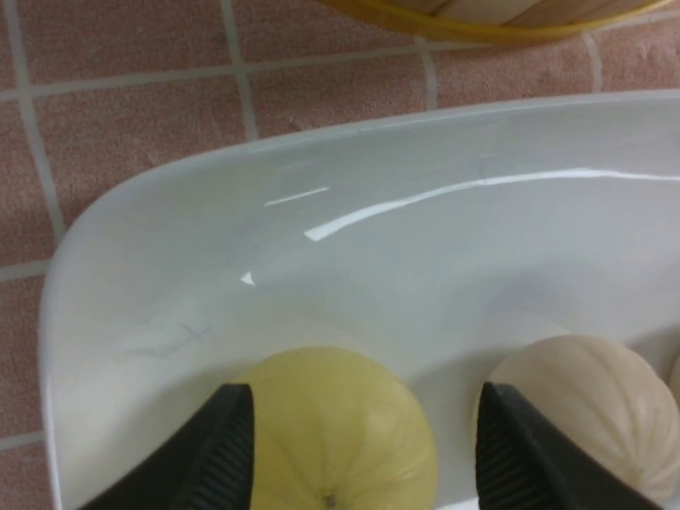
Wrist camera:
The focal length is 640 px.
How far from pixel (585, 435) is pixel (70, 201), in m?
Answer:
0.128 metres.
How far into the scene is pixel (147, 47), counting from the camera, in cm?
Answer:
15.3 centimetres.
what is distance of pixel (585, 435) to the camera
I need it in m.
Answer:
0.138 metres.
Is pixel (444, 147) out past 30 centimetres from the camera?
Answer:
No.
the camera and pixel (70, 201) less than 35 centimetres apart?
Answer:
Yes.
